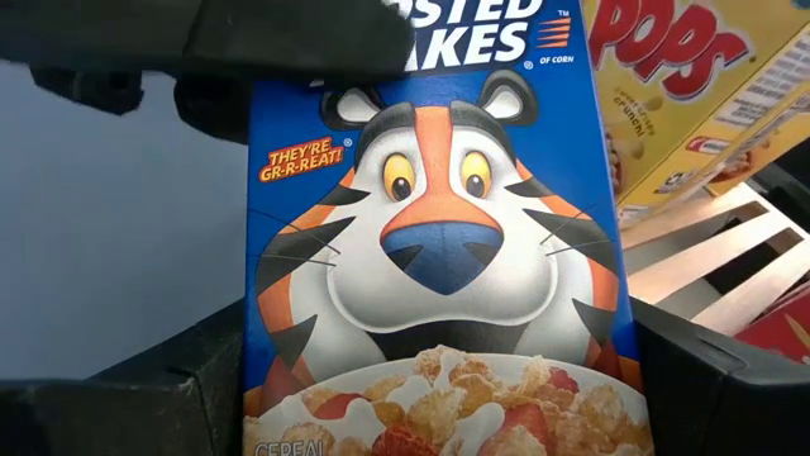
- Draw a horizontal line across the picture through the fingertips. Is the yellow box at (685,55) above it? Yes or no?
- Yes.
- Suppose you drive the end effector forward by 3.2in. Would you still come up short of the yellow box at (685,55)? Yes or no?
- No.
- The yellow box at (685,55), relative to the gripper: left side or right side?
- Right.
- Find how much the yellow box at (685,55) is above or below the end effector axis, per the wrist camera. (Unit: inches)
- Up by 2.4in.
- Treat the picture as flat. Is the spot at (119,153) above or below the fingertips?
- Above.
